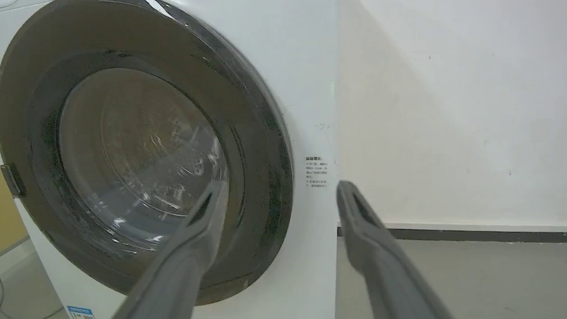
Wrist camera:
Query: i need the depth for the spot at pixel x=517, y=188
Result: about 85 cm
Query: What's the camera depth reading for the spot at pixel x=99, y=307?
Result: about 56 cm
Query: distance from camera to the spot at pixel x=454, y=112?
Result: about 80 cm
